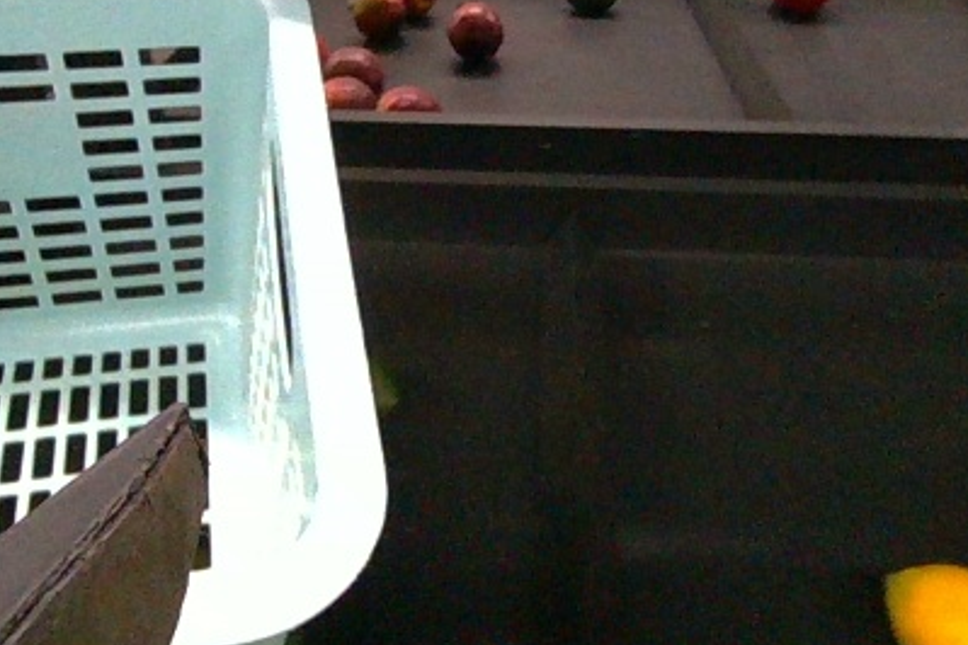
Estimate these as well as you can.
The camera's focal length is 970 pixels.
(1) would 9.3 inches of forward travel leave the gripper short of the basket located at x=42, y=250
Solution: yes
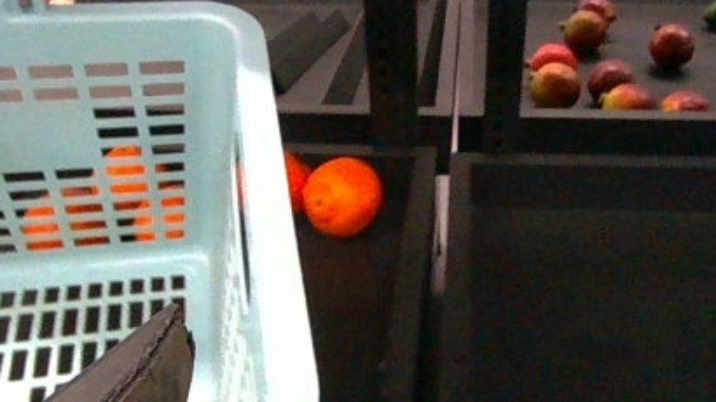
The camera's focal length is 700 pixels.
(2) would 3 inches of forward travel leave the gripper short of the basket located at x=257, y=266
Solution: yes
